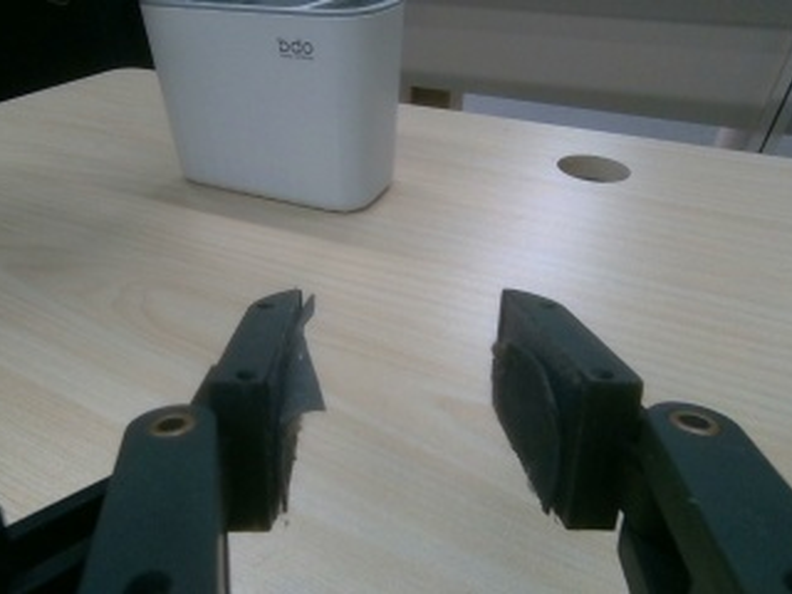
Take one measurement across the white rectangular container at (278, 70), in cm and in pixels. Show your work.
Physical span ~ 14.4 cm
Edges: (167, 105), (397, 105)
Span in the image = 397 - 167 = 230 px
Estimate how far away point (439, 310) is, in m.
0.252
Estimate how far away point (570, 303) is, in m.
0.256
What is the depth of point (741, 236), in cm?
30.5
